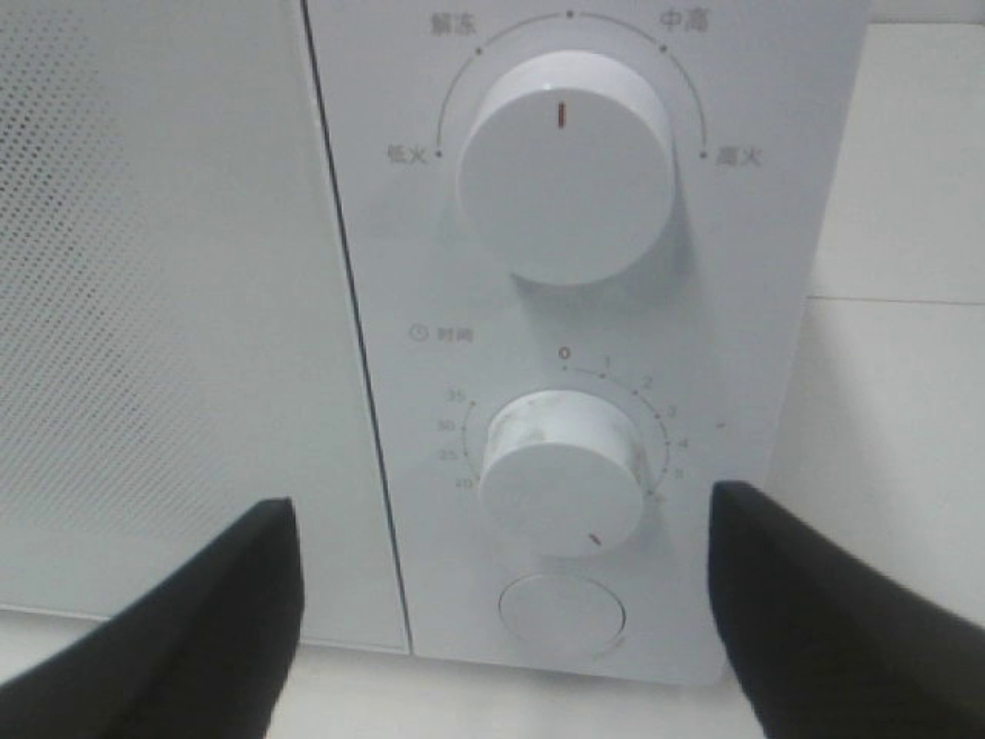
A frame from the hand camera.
Prompt: gap between jaw tips and the round button? (Unit: millimeters) No need to be exact.
Response: 113

Prompt: So is the power knob left of the fingers, or right of them?
Response: right

Prompt: What's the image-vertical offset of the power knob from the gripper's line in the wrist camera? (Unit: millimeters) No need to be exact.
Response: 54 up

Prompt: What is the projected distance from the fingertips to the power knob along the approach direction? (Unit: millimeters) No need to be exact.
Response: 26

